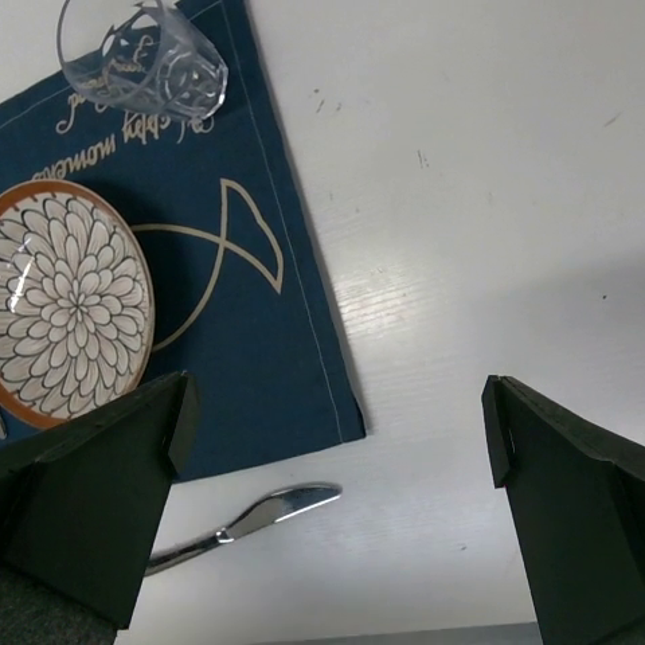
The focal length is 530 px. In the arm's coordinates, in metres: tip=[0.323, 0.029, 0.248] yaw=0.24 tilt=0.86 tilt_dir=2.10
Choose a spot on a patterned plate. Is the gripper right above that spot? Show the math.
Patterned plate: pixel (59, 323)
Spot straight below the gripper: (456, 326)
Offset right in the image: about -0.345 m
Offset up in the image: about -0.004 m
Image right, in the arm's axes = (cos(yaw), sin(yaw)) = (cos(0.24), sin(0.24)) = (0.971, 0.238)
Image up, in the arm's axes = (-sin(yaw), cos(yaw)) = (-0.238, 0.971)
Move = offset right * image right + offset up * image up = -0.345 * (0.971, 0.238) + (-0.004) * (-0.238, 0.971) = (-0.334, -0.086) m
New position = tip + move = (0.323, 0.029) + (-0.334, -0.086) = (-0.011, -0.057) m
Length of the move = sqrt((-0.334)^2 + (-0.086)^2) = 0.345 m
Lined up (within 0.02 m)? 0.345 >= 0.02, so no
